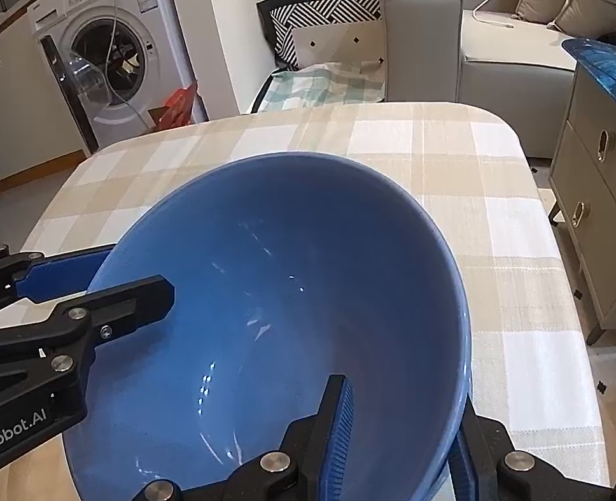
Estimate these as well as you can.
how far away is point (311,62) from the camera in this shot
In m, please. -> 1.636 metres
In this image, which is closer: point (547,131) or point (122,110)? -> Point (547,131)
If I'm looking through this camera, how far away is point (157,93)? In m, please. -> 1.244 metres
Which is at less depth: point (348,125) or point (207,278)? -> Point (207,278)
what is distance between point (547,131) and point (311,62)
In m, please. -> 1.112 metres
